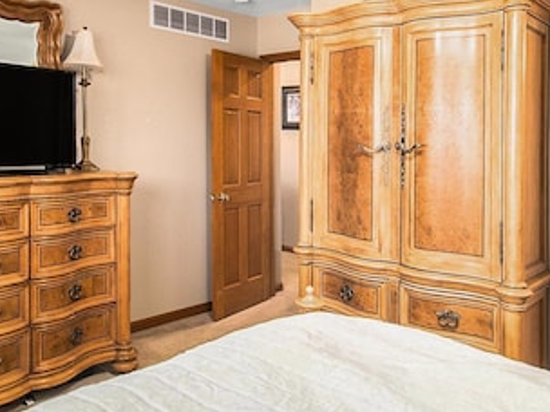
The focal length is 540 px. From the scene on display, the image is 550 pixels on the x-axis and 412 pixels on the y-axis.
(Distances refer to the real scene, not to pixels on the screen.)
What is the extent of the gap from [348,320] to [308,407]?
2.09 ft

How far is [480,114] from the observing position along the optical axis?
8.42ft

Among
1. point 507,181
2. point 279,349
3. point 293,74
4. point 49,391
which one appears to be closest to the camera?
point 279,349

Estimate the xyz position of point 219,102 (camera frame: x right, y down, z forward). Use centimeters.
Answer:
(-43, -80, 405)

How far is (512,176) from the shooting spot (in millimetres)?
2513

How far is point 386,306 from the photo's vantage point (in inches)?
112

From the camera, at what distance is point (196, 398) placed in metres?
1.32

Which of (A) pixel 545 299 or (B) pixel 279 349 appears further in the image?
(A) pixel 545 299

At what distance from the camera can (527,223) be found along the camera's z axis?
2599mm

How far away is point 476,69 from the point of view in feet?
8.36

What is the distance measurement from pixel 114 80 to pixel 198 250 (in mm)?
1508

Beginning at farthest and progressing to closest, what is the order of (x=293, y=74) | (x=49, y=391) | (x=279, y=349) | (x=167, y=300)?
(x=293, y=74) > (x=167, y=300) > (x=49, y=391) > (x=279, y=349)

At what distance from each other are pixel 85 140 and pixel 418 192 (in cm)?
201

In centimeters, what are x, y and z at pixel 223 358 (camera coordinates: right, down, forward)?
(-15, 42, 155)

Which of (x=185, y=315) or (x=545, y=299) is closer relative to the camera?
(x=545, y=299)

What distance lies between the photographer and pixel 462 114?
260 cm

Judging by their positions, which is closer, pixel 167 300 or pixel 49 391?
pixel 49 391

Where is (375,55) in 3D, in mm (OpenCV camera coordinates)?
(514, -787, 2775)

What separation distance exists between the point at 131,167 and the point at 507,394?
296cm

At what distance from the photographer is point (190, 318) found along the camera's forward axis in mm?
4277

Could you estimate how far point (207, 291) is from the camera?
4.45 m

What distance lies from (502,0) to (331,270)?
158cm

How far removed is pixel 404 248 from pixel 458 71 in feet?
2.95
